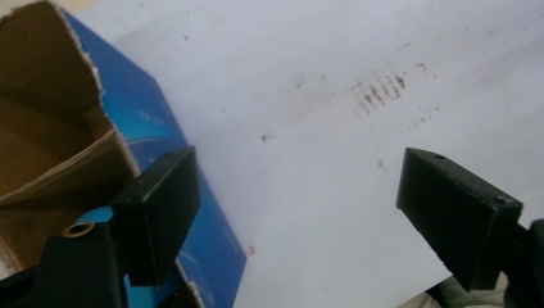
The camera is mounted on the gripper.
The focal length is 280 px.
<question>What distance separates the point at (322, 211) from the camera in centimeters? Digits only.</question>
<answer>33.7</answer>
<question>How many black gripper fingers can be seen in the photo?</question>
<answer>Two</answer>
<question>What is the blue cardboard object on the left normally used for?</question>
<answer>Holding or packaging things</answer>
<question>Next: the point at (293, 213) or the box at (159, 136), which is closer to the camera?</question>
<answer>box at (159, 136)</answer>
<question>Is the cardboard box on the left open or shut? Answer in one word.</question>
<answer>Open</answer>
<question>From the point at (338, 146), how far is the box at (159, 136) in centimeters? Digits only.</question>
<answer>20.2</answer>
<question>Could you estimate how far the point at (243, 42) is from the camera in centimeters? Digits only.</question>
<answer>34.0</answer>
